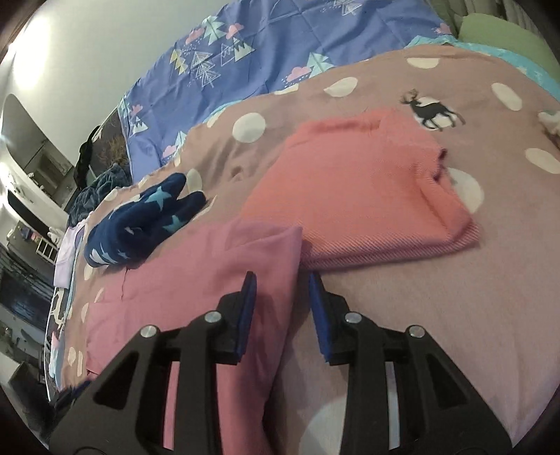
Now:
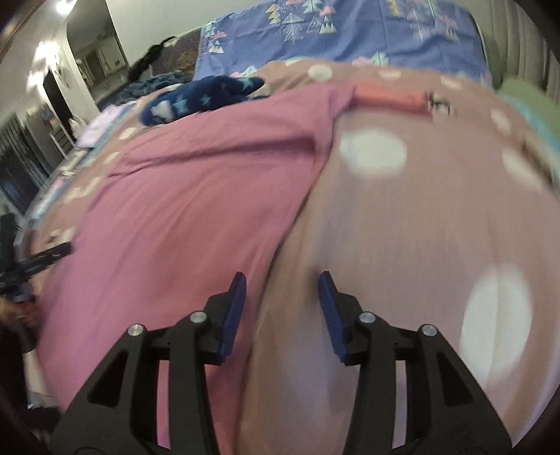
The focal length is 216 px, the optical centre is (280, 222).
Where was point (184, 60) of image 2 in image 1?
[116, 149]
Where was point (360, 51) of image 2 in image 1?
[291, 61]
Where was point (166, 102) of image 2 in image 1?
[97, 250]
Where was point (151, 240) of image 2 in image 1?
out of view
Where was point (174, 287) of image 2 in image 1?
out of view
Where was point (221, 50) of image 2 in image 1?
[145, 125]
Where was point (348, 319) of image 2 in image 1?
on the gripper
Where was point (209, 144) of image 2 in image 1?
hidden
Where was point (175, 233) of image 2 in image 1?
out of view
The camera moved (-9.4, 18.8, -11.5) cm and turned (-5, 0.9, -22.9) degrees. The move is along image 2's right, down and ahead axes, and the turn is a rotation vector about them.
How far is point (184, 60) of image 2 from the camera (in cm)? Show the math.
Match in image 1: (116, 149)
Lens distortion: too large to triangulate
Estimated depth ≈ 91.9 cm
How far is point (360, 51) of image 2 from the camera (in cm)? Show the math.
Match in image 1: (291, 61)
Lens distortion: too large to triangulate
Estimated depth ≈ 65.2 cm
